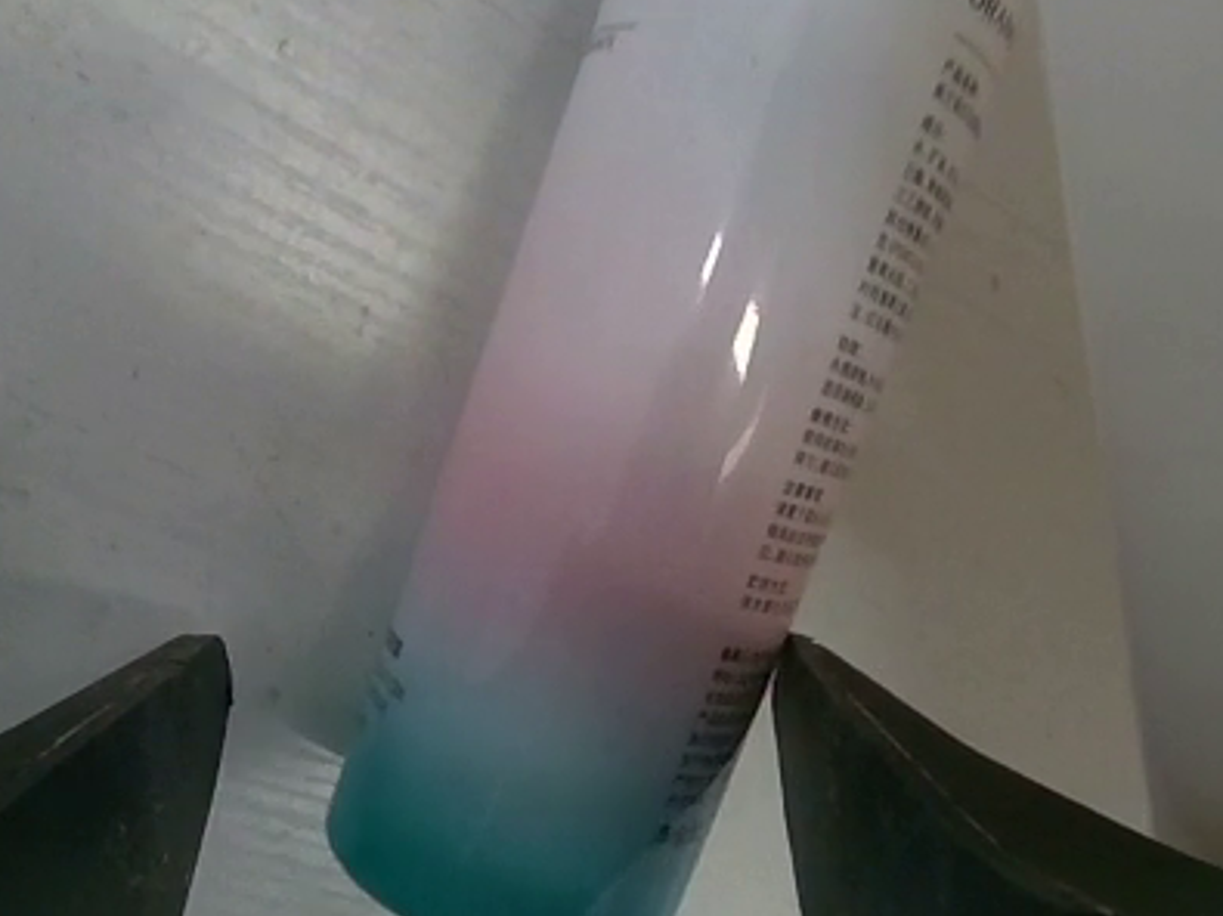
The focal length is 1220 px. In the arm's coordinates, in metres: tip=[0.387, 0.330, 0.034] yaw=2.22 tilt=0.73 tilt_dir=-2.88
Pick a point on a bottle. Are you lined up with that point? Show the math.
Bottle: at (806, 26)
Going straight down, the gripper lands at: (497, 672)
Gap right in the image ≈ 0.024 m
Gap up in the image ≈ 0.072 m
Image right, in the arm's axes = (cos(yaw), sin(yaw)) = (cos(2.22), sin(2.22)) = (-0.605, 0.797)
Image up, in the arm's axes = (-sin(yaw), cos(yaw)) = (-0.797, -0.605)
Move = gap right · image right + gap up · image up = 0.024 · (-0.605, 0.797) + 0.072 · (-0.797, -0.605) = (-0.072, -0.024) m
New position = tip + move = (0.387, 0.330) + (-0.072, -0.024) = (0.315, 0.306) m
Distance to move = √((-0.072)² + (-0.024)²) = 0.076 m
Lined up (within 0.02 m)? 0.076 ≥ 0.02, so no
